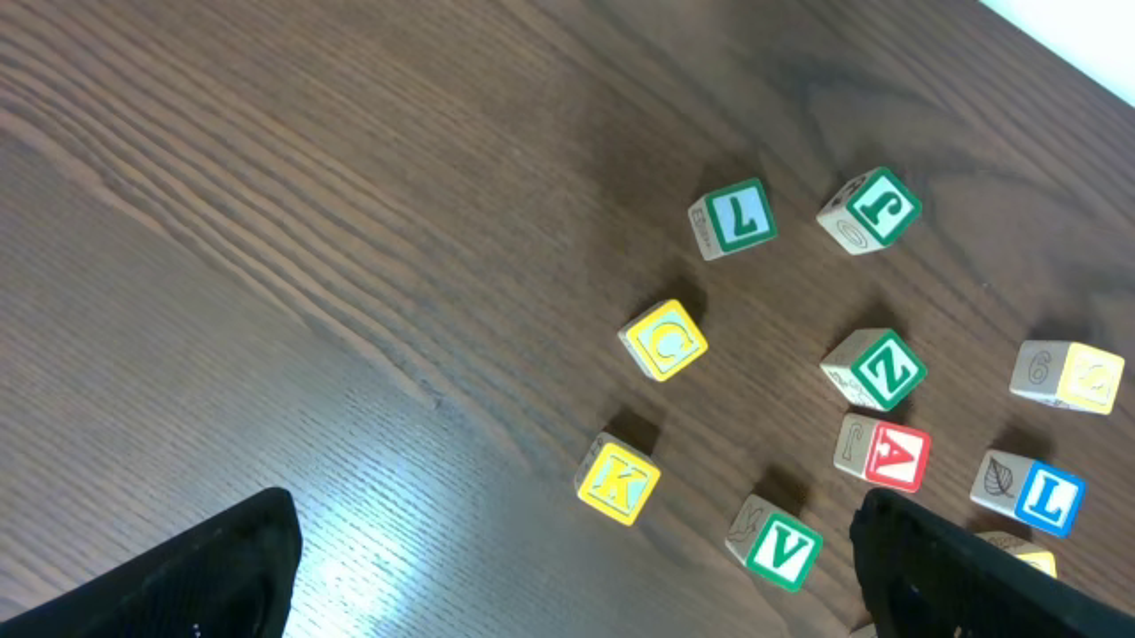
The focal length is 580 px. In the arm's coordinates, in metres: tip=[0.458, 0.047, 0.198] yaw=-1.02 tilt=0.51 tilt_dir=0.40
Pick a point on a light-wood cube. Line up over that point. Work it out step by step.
Light-wood cube: at (731, 213)
Where the gripper would land: (536, 404)
Gap right in the picture ≈ 0.092 m
Gap up in the picture ≈ 0.095 m
Picture right, in the arm's axes = (cos(yaw), sin(yaw)) = (cos(-1.02), sin(-1.02)) = (0.523, -0.852)
Picture up, in the arm's axes = (-sin(yaw), cos(yaw)) = (0.852, 0.523)
Move = gap right × picture right + gap up × picture up = 0.092 × (0.523, -0.852) + 0.095 × (0.852, 0.523) = (0.129, -0.029) m
New position = tip + move = (0.458, 0.047) + (0.129, -0.029) = (0.587, 0.018) m
Distance to move = √(0.129² + (-0.029)²) = 0.132 m
Lined up before the move (within 0.02 m)? 0.132 ≥ 0.02, so no
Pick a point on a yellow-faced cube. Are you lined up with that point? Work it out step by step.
Yellow-faced cube: at (664, 339)
Where the gripper would land: (536, 404)
Gap right in the picture ≈ 0.060 m
Gap up in the picture ≈ 0.034 m
Picture right, in the arm's axes = (cos(yaw), sin(yaw)) = (cos(-1.02), sin(-1.02)) = (0.523, -0.852)
Picture up, in the arm's axes = (-sin(yaw), cos(yaw)) = (0.852, 0.523)
Move = gap right × picture right + gap up × picture up = 0.060 × (0.523, -0.852) + 0.034 × (0.852, 0.523) = (0.060, -0.033) m
New position = tip + move = (0.458, 0.047) + (0.060, -0.033) = (0.518, 0.014) m
Distance to move = √(0.060² + (-0.033)²) = 0.068 m
Lined up (within 0.02 m)? 0.068 ≥ 0.02, so no
